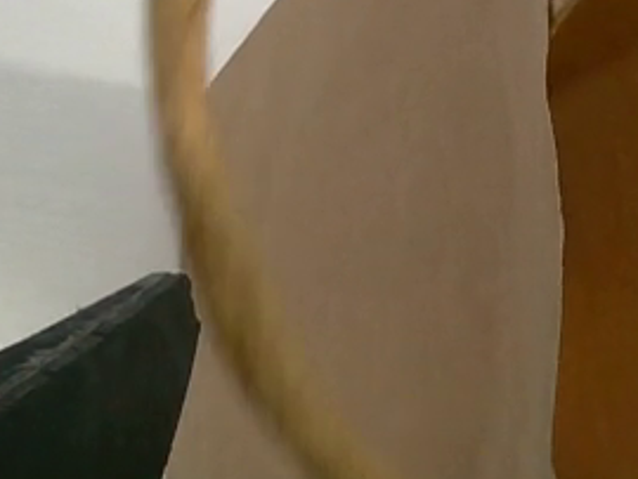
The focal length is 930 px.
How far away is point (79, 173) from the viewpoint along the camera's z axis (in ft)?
1.339

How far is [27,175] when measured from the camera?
1.315 ft

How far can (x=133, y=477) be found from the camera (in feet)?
0.433

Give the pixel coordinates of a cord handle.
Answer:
(180,79)

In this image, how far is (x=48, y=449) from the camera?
0.354 feet

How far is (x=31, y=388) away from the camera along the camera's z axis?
4.10 inches

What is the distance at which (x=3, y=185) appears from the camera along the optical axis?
1.305 feet

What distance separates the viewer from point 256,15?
1.471ft

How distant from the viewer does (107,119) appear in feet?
1.368
